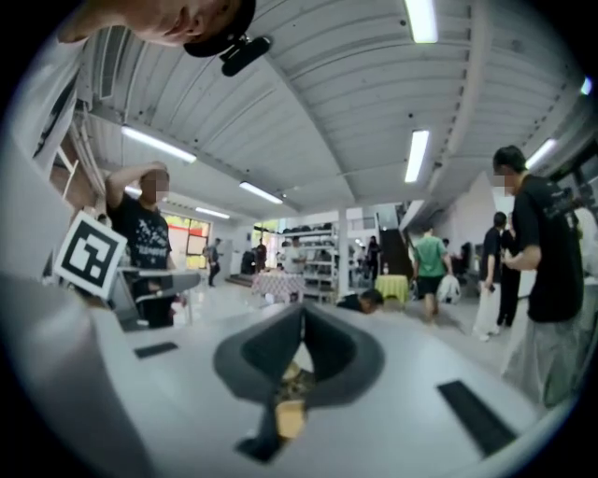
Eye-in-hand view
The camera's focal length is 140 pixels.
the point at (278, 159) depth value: 2.35 m.
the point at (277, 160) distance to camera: 2.38 m.
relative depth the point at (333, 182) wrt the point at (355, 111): 1.68 m.
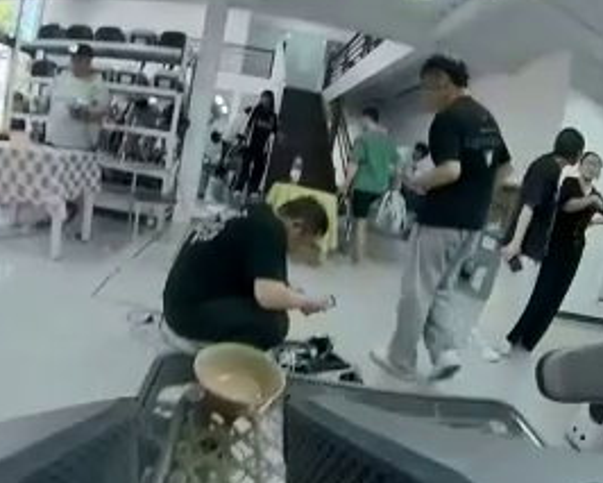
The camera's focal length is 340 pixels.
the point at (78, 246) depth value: 2.24 m.
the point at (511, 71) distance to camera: 3.76 m.
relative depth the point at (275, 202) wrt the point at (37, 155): 1.35 m.
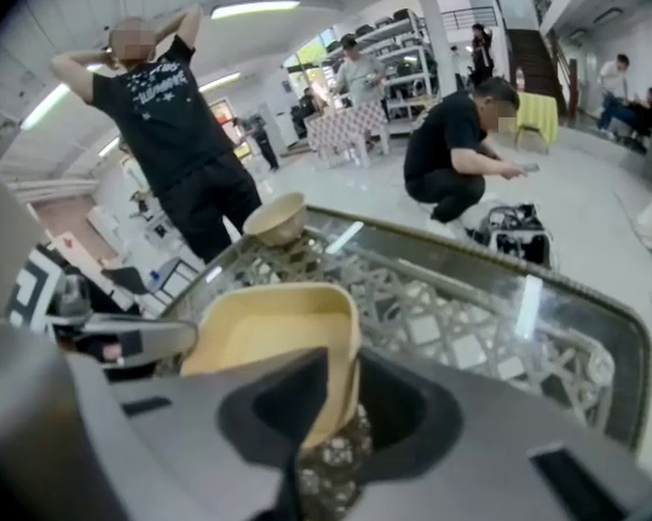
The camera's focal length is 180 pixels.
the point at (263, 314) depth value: 0.17 m.
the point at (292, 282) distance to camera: 0.25 m.
